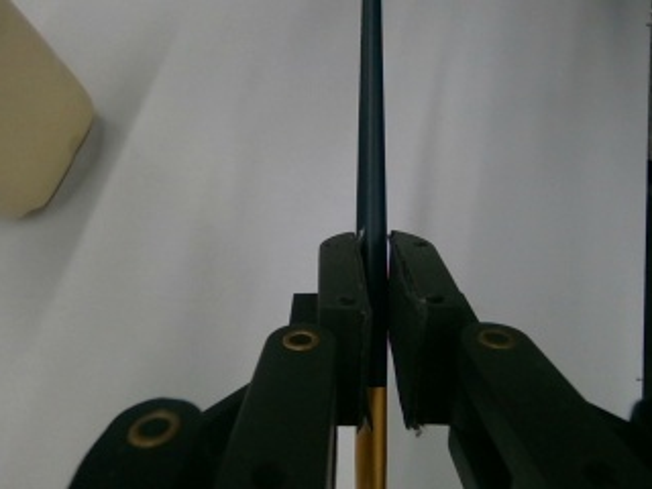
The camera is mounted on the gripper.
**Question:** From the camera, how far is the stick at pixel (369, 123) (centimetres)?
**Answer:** 9.2 centimetres.

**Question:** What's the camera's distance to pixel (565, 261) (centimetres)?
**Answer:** 20.7 centimetres.

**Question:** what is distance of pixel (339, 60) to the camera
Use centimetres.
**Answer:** 25.2 centimetres.

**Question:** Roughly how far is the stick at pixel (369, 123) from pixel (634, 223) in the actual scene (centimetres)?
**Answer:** 18.6 centimetres.

